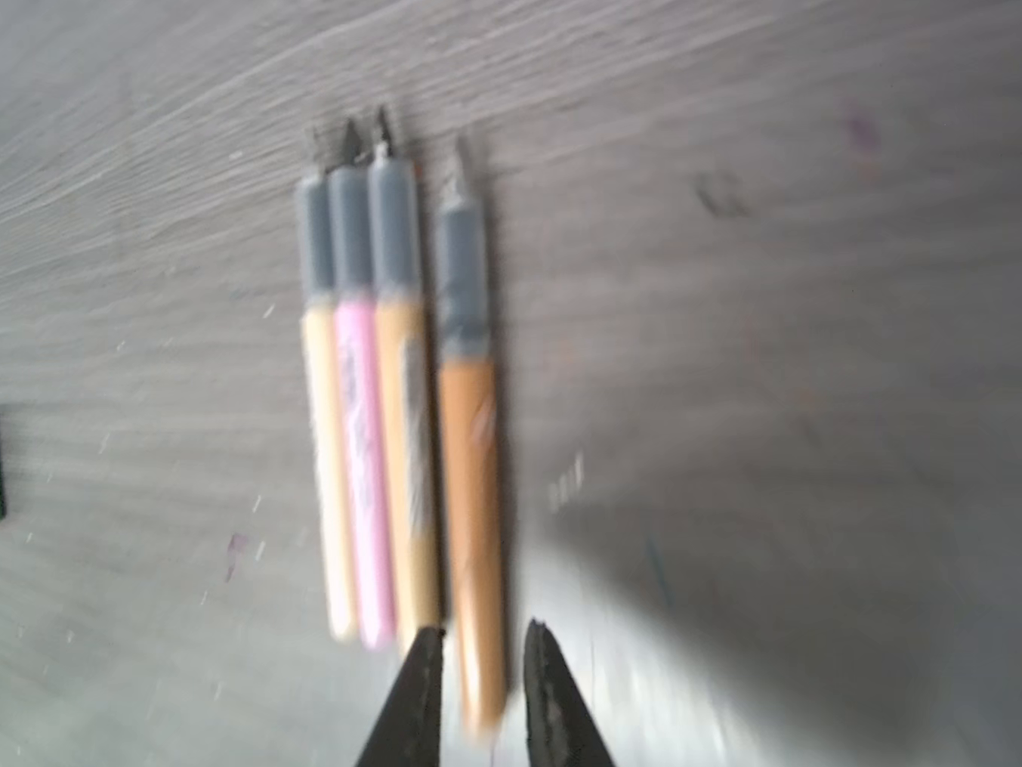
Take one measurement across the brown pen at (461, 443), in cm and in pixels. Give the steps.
Real size ≈ 1.3 cm
Edges: (441, 444), (497, 442)
Size in the image = √((497 − 441)² + (444 − 442)²) = 56 px
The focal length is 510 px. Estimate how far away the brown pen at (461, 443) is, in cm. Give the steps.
Distance = focal length × real size ÷ size in the image = 510 × 1.3 ÷ 56 = 11.8 cm
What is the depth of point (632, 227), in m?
0.100
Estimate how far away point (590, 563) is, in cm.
10.9
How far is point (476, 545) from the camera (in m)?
0.114
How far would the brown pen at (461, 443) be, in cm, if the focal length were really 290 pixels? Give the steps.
Distance = focal length × real size ÷ size in the image = 290 × 1.3 ÷ 56 = 6.7 cm
